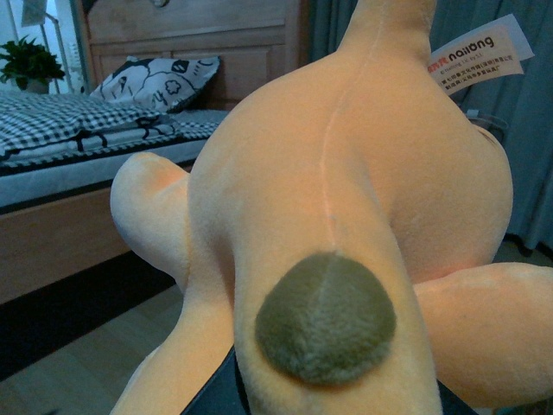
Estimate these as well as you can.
[INFO] the spot at (416, 189) depth value: 10.1 centimeters
[INFO] the spot at (313, 206) depth from viewpoint: 7.1 centimeters
[INFO] depth at the spot at (220, 192): 9.7 centimeters
[INFO] farther target (the spot at (194, 295), the spot at (384, 280)): the spot at (194, 295)
[INFO] the spot at (189, 308) z-depth: 10.7 centimeters
[INFO] range the spot at (313, 206) to the spot at (189, 308): 5.8 centimeters
